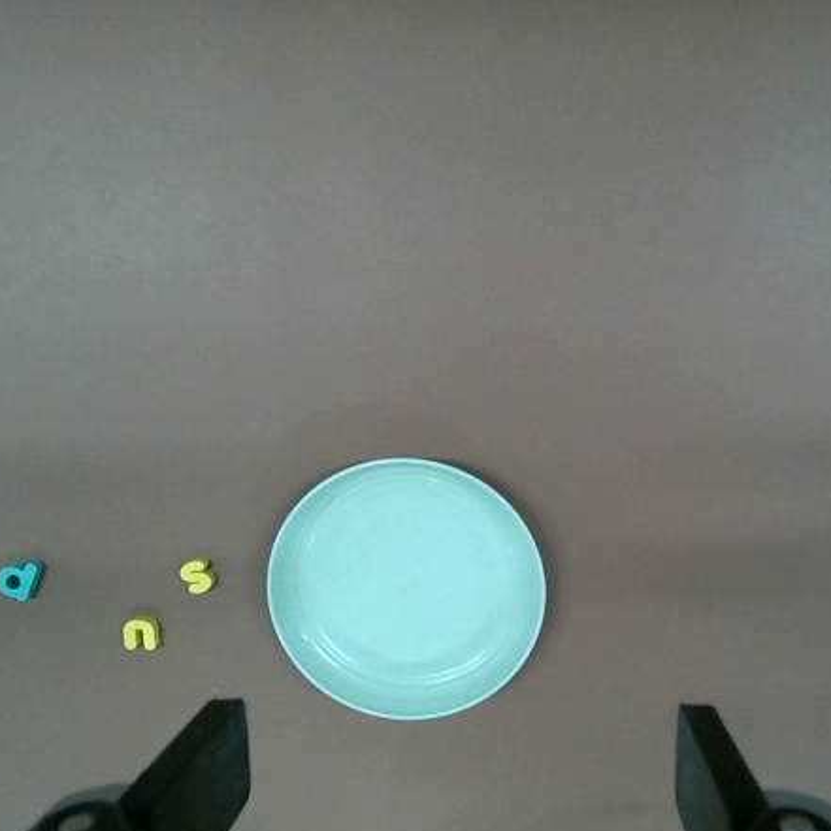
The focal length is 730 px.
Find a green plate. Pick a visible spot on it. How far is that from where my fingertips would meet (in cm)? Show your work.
Where the fingertips would meet: pixel (469, 720), depth ≈ 16.4 cm
Green plate: pixel (407, 586), depth ≈ 54.0 cm
Ahead = object depth - fingertip depth = 54.0 - 16.4 = 37.6 cm
Right of the fingertips ≈ -7.0 cm
Down from the fingertips ≈ 3.8 cm
Total distance = √(ahead² + right² + down²) = √(37.6² + (-7.0)² + 3.8²) = 38.4 cm
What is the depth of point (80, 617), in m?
0.548
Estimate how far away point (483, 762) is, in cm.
57.5
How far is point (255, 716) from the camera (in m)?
0.566
